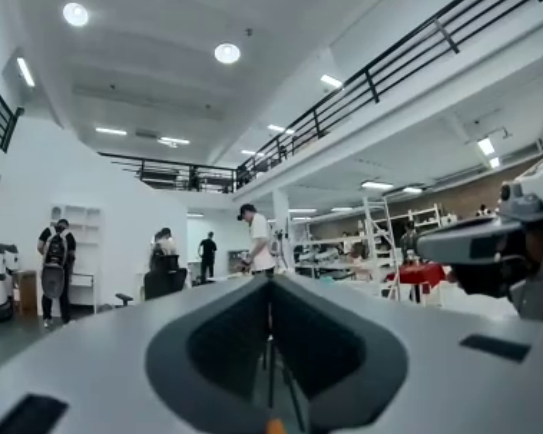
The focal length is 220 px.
I want to know how far the spot at pixel (189, 126) is from the camera. Use m. Reply in plain English.
I'd say 7.71 metres.
How much distance separates the camera from the spot at pixel (175, 225)? Use m. Reply in plain English.
It's about 4.33 metres away.
how far is the spot at pixel (175, 225) from the spot at pixel (196, 145) in real life
Use m. Reply in plain English.
Around 6.13 metres.
Under 7 metres from the camera, the spot at pixel (105, 17)? Yes or no?
Yes
How much farther than the spot at pixel (115, 285) is the spot at pixel (229, 111) from the camera? Use m. Reply in plain English.
The spot at pixel (229, 111) is farther by 3.51 metres.
Is the separation between the spot at pixel (196, 145) and the camera under 20 metres? Yes or no?
Yes
How far from the camera would you say the spot at pixel (417, 20) is? Use m. Reply in plain English.
About 1.98 metres.
For the log: distance between the spot at pixel (229, 111) and the spot at pixel (105, 17)? Use m. Reply in plain English.
Close to 4.82 metres.
